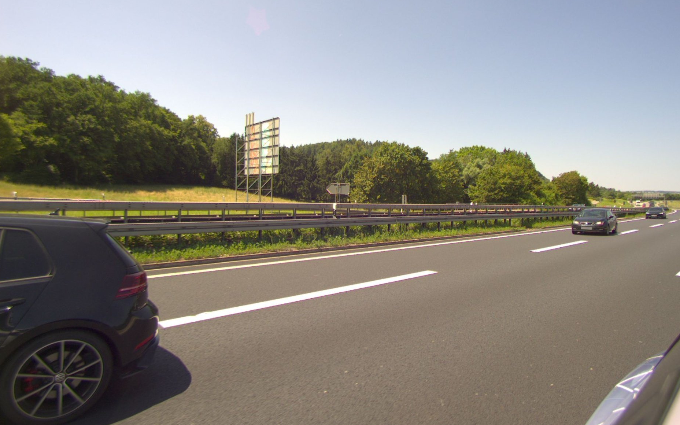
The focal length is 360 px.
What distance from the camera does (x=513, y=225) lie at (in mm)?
24548

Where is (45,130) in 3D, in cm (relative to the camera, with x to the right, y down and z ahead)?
(-6297, -1689, 7672)

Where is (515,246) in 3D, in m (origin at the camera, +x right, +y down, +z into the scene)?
(6.63, 1.22, 13.83)

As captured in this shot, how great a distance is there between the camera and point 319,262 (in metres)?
9.80

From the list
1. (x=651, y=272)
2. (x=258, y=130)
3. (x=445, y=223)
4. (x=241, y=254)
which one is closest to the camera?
(x=651, y=272)

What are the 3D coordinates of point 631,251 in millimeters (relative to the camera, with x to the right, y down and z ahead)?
(9548, 1224, 12058)

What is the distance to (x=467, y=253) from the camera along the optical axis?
37.8 feet

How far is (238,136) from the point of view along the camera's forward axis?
30520 mm

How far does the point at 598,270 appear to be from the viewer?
834cm

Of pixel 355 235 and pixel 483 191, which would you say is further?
pixel 483 191

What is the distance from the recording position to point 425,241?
51.2 ft

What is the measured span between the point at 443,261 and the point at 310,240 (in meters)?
4.86

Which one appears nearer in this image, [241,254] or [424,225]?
[241,254]

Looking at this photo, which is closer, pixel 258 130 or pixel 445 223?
pixel 445 223

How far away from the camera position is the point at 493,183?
2794 inches

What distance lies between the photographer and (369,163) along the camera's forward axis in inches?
2000

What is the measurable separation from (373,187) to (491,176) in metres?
35.3

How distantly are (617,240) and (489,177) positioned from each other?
197ft

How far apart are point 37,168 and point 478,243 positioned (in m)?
92.7

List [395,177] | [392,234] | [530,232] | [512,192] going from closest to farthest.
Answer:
[392,234]
[530,232]
[395,177]
[512,192]

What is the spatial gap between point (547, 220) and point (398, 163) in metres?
24.6

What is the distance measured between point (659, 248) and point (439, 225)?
8.77 m

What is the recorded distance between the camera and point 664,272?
837 centimetres
